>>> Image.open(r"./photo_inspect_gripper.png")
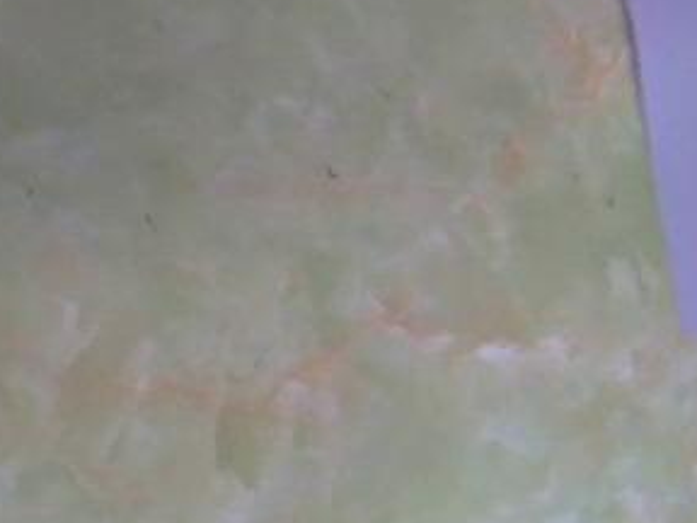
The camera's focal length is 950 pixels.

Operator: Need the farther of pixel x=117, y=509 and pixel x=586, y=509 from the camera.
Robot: I'd go with pixel x=586, y=509.
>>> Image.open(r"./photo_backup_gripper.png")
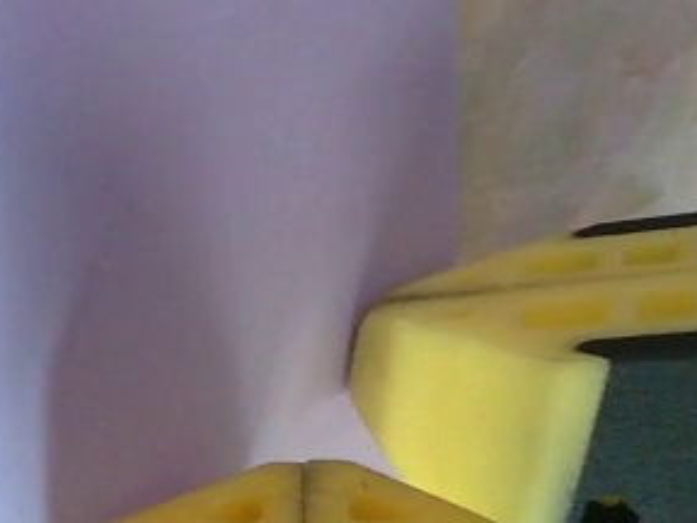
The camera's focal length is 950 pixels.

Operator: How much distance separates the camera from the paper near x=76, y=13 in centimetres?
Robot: Roughly 8.9 centimetres from the viewpoint.
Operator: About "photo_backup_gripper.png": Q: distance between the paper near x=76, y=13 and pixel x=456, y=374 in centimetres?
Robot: ~6.0 centimetres
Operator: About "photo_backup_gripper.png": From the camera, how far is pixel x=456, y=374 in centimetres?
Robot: Roughly 11.6 centimetres from the viewpoint.
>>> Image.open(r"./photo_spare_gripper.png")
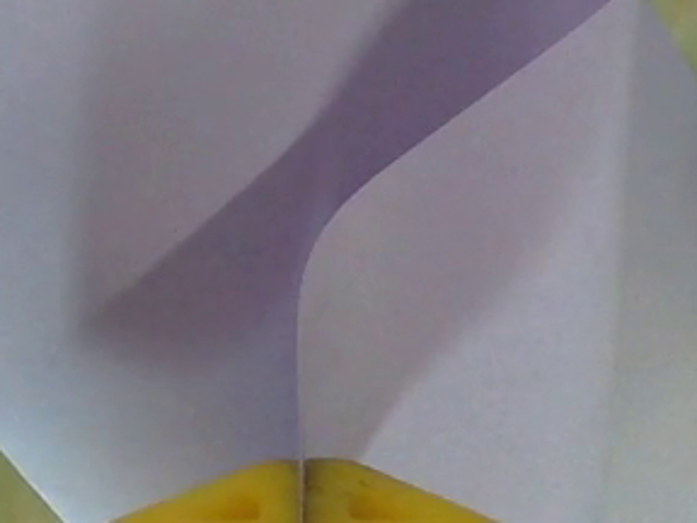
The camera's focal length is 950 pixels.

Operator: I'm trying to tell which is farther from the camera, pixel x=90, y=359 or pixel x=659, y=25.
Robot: Pixel x=659, y=25 lies farther out.
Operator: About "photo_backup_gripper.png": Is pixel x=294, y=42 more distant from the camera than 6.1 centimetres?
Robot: yes
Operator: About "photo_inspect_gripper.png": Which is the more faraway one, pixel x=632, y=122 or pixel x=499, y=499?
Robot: Farther: pixel x=632, y=122
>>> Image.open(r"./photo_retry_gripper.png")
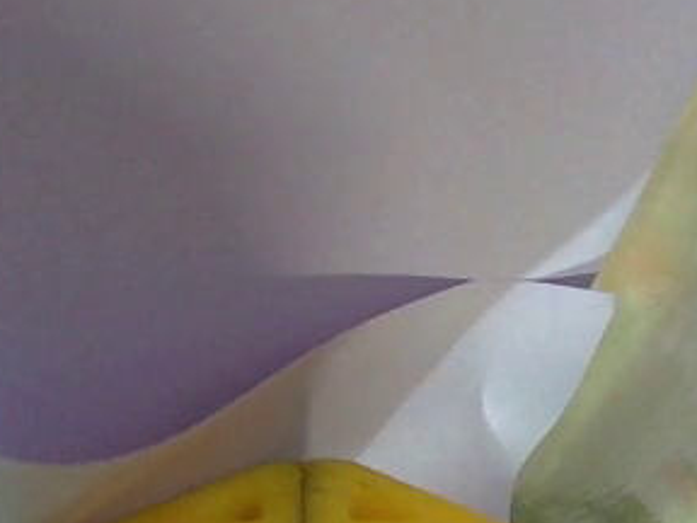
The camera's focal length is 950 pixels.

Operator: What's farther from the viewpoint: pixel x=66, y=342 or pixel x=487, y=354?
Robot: The farther one is pixel x=487, y=354.
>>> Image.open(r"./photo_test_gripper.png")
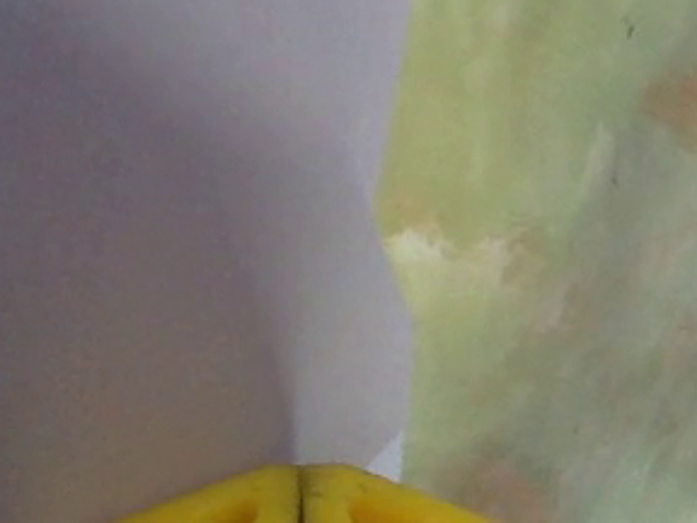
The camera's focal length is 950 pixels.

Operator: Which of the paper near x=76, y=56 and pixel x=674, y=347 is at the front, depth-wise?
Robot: It looks like the paper near x=76, y=56 is nearer.
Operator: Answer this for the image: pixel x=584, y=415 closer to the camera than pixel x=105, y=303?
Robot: no
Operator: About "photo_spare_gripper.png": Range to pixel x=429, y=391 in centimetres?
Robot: 11.7 centimetres, roughly.
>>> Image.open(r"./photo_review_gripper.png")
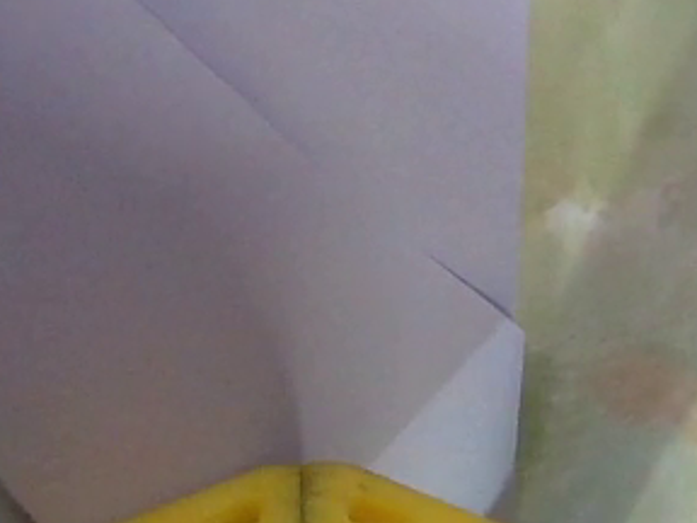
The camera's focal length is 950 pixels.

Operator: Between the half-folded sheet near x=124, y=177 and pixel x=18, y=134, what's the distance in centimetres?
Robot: Estimated: 1.0 centimetres.
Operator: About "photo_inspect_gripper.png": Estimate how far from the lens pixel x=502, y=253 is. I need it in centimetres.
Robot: The depth is 28.1 centimetres.
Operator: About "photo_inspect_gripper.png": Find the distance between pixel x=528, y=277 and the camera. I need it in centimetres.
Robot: Estimated at 28.6 centimetres.
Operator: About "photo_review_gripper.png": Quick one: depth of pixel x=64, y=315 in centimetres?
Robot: Its depth is about 7.2 centimetres.
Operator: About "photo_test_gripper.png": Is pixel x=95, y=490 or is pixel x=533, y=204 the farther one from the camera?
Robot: The more distant is pixel x=533, y=204.
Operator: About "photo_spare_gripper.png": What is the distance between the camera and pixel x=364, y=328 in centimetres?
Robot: Depth: 11.3 centimetres.
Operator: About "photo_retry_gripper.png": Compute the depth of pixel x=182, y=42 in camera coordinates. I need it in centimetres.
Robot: Its depth is about 6.1 centimetres.
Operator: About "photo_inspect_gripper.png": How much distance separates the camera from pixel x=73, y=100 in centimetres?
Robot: Somewhere near 21.2 centimetres.
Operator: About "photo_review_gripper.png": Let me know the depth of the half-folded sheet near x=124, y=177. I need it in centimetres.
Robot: Looks like 7.2 centimetres.
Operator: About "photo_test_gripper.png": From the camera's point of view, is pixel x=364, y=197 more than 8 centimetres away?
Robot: yes
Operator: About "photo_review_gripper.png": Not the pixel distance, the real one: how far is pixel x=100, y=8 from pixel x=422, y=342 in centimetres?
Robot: Just about 5.6 centimetres.
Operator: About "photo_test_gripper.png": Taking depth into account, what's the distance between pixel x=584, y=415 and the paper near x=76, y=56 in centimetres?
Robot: My estimate is 15.3 centimetres.
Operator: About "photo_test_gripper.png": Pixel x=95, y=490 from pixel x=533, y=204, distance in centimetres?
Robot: Estimated: 9.3 centimetres.
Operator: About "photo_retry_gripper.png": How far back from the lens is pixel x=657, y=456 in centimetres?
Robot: Looks like 18.8 centimetres.
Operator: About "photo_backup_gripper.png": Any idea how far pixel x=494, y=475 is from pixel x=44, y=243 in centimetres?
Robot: They're about 5.7 centimetres apart.
